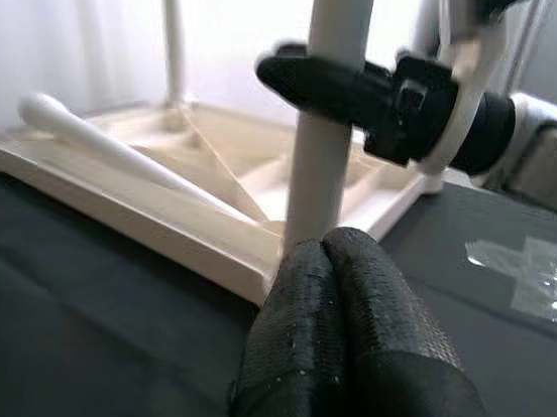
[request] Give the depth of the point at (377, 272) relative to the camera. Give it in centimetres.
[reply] 7.0 cm, roughly.
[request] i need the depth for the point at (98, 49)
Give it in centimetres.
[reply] Close to 69.5 cm.
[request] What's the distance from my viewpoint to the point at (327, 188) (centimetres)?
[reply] I'd estimate 23.3 cm.
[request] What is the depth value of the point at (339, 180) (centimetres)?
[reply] Approximately 23.7 cm.
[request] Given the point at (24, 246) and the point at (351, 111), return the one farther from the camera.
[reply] The point at (24, 246) is further.
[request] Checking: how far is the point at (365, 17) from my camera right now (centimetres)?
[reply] Maybe 20.5 cm.
